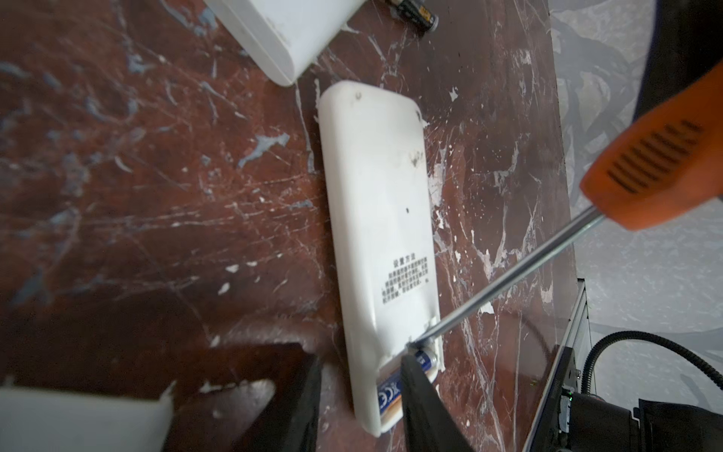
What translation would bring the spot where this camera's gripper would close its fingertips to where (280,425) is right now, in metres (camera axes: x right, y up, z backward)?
(-0.019, 0.004, 0.031)

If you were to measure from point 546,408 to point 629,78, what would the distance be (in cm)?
50.5

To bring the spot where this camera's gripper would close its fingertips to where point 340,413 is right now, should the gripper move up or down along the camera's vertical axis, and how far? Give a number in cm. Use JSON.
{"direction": "down", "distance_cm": 2.3}

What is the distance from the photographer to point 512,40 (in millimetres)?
291

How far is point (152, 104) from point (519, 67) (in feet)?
1.21

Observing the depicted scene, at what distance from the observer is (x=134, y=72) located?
0.222 feet

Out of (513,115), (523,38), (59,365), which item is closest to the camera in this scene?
(59,365)

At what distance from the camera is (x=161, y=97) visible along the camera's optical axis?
2.80 inches

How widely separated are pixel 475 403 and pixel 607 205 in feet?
0.57

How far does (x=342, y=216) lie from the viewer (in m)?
0.10

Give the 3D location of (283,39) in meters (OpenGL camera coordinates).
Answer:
(-0.024, 0.054, -0.079)

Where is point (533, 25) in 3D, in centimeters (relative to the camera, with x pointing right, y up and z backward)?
(24.5, 26.3, -35.8)

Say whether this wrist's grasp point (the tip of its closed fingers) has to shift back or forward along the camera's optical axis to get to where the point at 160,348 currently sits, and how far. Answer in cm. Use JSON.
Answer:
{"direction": "back", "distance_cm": 2.6}

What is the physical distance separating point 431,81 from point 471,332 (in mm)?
167

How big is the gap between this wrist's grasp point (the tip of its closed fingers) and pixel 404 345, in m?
0.03

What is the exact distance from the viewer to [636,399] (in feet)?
1.67

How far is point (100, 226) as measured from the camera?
62mm

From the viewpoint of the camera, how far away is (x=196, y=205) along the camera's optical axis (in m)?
0.07

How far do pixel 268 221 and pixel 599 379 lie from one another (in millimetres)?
777

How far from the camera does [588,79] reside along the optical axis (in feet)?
1.50

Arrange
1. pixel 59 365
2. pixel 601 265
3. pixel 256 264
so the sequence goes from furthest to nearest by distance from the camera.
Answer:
1. pixel 601 265
2. pixel 256 264
3. pixel 59 365

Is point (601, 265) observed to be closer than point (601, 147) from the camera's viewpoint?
No

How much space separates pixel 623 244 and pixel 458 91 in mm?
517

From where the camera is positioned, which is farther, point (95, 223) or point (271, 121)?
point (271, 121)

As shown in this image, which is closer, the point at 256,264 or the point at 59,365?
the point at 59,365

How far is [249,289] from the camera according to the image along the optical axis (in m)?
0.08

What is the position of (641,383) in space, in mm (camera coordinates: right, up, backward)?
(555, -292, -498)
